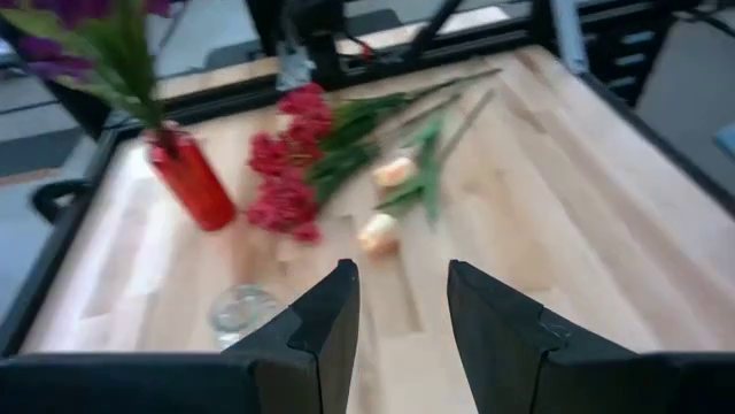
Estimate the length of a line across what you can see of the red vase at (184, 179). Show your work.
Actual size ~ 4.7 cm
Opposite edges: (171, 189), (208, 164)
Size in the image = sqrt((208 - 171)**2 + (189 - 164)**2) = 45 px
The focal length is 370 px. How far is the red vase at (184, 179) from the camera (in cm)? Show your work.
Depth = focal length * actual size / size in the image = 370 * 4.7 / 45 = 38.6 cm
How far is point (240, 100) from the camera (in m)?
0.613
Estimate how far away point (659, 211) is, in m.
0.373
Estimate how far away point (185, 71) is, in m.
2.601
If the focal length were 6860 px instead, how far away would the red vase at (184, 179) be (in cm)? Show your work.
Depth = focal length * actual size / size in the image = 6860 * 4.7 / 45 = 716.5 cm
